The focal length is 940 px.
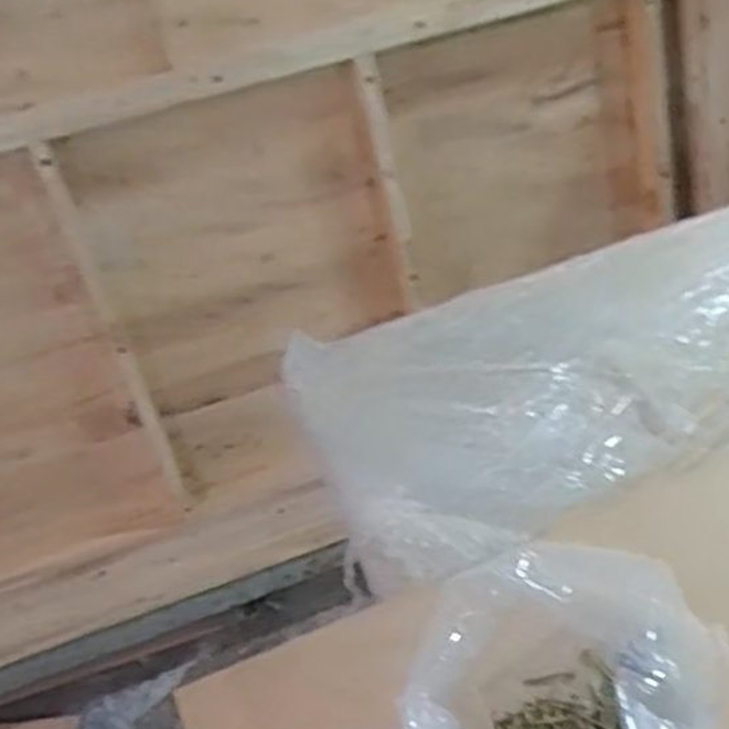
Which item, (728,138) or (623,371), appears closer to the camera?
(623,371)

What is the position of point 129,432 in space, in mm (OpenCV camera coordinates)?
(-342, 105, 1411)

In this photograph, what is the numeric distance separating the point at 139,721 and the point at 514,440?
3.002 feet

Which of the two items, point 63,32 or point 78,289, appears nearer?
point 63,32

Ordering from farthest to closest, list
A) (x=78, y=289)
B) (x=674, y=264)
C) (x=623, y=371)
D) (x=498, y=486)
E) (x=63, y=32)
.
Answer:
(x=78, y=289) → (x=63, y=32) → (x=674, y=264) → (x=623, y=371) → (x=498, y=486)

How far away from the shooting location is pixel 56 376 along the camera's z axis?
136.3 cm

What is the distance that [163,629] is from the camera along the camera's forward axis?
1449mm

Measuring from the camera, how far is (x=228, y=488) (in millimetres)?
1434

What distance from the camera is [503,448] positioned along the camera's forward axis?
2.781ft

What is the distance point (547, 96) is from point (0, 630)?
111.4 cm

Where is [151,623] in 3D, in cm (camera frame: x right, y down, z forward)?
(-32.4, 39.9, 142.6)

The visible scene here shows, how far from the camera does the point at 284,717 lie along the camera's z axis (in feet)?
2.059

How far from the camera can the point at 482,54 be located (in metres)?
1.394

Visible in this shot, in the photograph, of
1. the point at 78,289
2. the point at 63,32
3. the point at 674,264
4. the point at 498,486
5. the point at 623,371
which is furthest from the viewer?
the point at 78,289

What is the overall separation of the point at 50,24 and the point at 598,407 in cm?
80.8

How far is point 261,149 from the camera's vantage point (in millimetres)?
1377

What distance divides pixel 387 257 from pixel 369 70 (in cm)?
26.5

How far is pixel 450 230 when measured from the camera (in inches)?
56.77

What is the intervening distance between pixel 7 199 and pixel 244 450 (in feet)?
1.494

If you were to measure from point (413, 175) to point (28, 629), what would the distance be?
0.862m

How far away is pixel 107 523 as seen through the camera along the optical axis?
141.6 centimetres

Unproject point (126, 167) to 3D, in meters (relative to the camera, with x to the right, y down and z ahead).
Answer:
(-0.310, -0.251, 1.322)

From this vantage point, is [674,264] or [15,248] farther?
[15,248]
